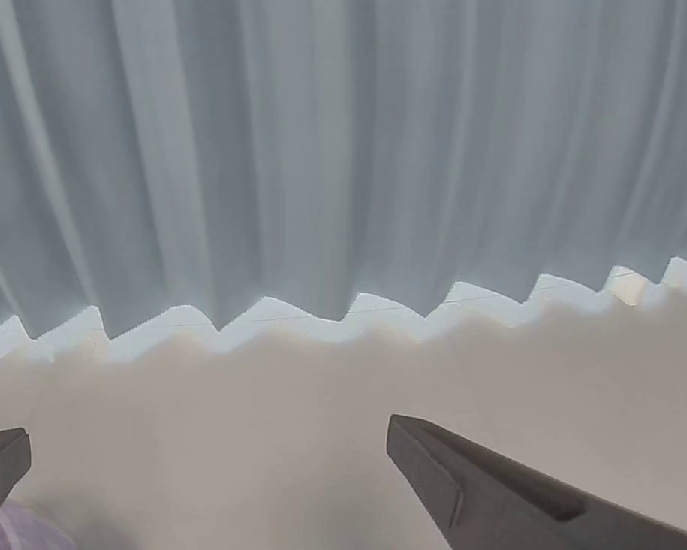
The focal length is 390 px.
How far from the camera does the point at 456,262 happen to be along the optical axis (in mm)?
772

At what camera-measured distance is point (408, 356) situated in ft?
2.438

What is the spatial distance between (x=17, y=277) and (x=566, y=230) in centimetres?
107.7

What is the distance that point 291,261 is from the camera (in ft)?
2.378

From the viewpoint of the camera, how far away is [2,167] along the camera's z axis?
18.37 inches

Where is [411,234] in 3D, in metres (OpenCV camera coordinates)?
(0.122, -0.069, 0.706)

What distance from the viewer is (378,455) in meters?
0.586

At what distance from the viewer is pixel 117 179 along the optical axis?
54.4 centimetres

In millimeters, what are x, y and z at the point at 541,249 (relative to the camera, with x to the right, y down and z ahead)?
(390, -43, 760)

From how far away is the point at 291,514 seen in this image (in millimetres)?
499

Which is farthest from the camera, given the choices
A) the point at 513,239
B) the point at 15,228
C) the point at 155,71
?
the point at 513,239

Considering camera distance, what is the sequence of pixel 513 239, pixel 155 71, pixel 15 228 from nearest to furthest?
1. pixel 155 71
2. pixel 15 228
3. pixel 513 239

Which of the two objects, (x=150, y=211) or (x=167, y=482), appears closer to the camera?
(x=167, y=482)

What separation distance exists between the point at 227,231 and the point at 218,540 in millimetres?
474

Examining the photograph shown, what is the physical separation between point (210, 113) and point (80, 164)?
0.719 ft

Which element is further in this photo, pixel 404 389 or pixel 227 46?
pixel 404 389

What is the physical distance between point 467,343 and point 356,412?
269 millimetres

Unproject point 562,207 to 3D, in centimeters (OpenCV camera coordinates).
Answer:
(41.9, -11.6, 71.9)

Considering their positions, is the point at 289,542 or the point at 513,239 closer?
the point at 289,542

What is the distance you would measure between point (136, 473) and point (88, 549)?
0.137 meters

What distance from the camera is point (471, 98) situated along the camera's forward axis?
0.534 m

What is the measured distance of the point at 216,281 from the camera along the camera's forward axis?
655mm

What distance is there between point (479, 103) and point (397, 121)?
4.97 inches
